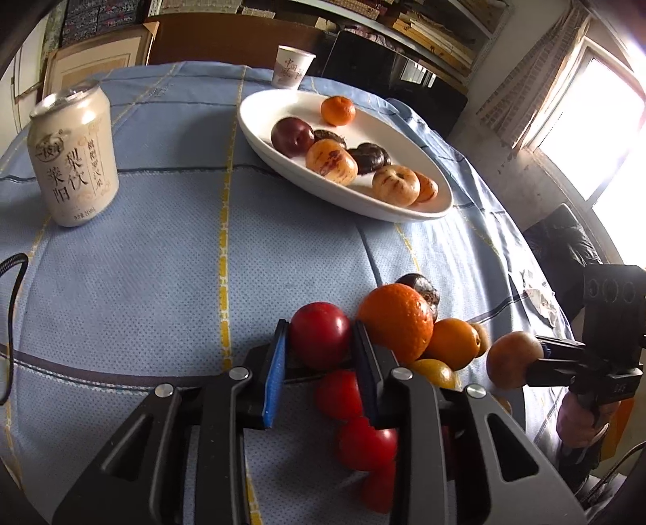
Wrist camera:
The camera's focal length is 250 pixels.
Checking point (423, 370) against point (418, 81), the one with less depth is point (423, 370).
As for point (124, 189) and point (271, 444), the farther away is point (124, 189).
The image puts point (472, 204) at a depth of 32.9 cm.
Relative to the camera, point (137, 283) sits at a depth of 11.4 cm.
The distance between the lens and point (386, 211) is 17.3 cm.
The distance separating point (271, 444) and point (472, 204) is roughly 39.7 cm.
